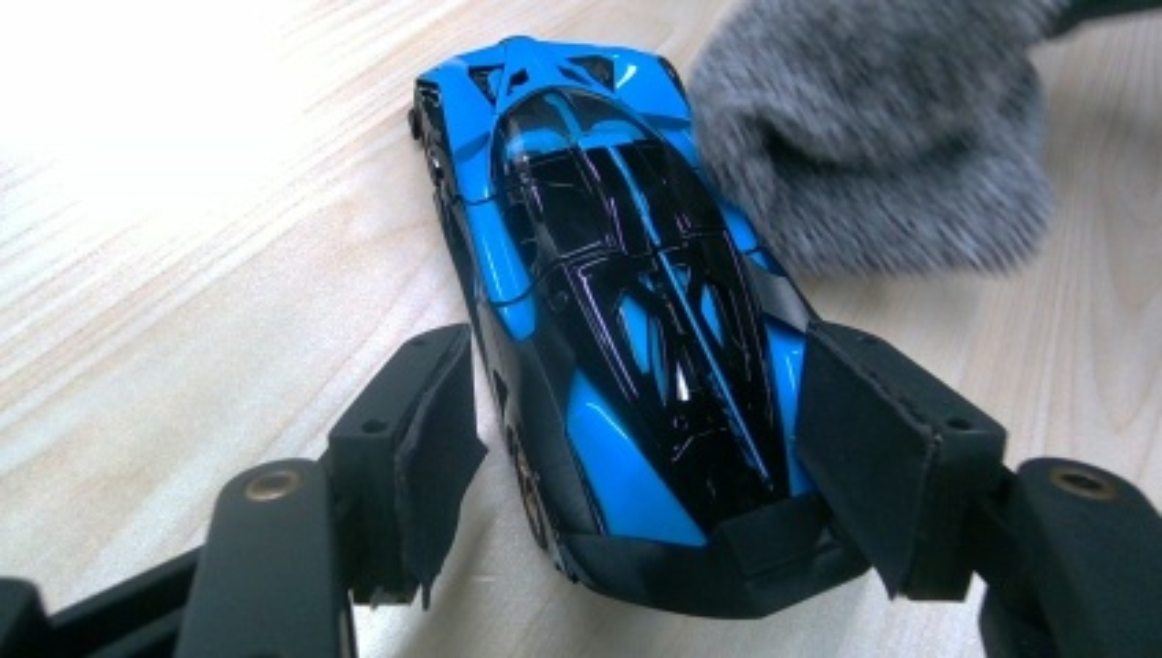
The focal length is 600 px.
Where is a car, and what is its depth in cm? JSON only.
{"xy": [617, 275], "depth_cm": 11.6}
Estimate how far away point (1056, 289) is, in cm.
16.9
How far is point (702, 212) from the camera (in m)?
0.127
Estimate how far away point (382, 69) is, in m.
0.176
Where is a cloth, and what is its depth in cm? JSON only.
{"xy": [878, 135], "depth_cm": 12.4}
